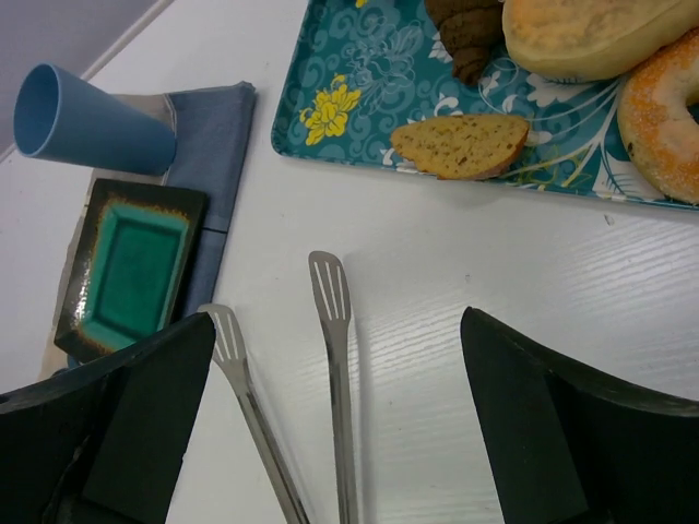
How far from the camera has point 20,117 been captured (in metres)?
0.405

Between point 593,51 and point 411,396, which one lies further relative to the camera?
point 411,396

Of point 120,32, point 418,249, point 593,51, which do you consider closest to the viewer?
point 593,51

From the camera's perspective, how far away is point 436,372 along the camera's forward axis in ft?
0.960

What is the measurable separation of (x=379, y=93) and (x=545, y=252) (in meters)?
0.182

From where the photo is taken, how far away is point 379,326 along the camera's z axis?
320mm

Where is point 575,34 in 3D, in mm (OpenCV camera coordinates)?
(116, -120, 222)

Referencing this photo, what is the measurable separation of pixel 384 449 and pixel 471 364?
0.623 feet

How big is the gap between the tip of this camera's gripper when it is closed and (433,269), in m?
0.170

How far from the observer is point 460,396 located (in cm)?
28.2

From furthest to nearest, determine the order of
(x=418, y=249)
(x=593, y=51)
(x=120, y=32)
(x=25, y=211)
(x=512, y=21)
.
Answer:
(x=25, y=211)
(x=120, y=32)
(x=418, y=249)
(x=512, y=21)
(x=593, y=51)

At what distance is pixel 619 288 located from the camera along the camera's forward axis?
0.805 feet

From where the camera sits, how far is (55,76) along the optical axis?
1.278 ft

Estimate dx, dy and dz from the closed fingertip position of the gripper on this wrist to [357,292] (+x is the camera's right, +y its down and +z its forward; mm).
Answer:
(10, 2, 185)

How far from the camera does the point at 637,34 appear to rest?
211mm

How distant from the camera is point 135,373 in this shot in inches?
3.78

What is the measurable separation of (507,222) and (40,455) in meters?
0.271

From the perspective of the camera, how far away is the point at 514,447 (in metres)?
0.103

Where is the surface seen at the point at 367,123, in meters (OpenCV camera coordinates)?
(0.013, -0.115, 0.350)

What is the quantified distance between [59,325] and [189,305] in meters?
0.215

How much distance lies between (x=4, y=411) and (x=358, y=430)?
0.896ft

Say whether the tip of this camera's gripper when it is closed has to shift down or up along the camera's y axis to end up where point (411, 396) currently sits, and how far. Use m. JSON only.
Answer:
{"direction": "down", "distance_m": 0.072}

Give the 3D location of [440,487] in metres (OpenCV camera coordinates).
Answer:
(0.058, 0.145, 0.279)

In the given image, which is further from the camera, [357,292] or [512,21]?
[357,292]

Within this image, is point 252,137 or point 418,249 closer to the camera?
point 418,249

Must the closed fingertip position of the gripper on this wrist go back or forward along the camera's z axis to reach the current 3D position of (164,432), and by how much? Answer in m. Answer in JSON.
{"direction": "back", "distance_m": 0.039}

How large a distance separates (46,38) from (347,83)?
0.480m
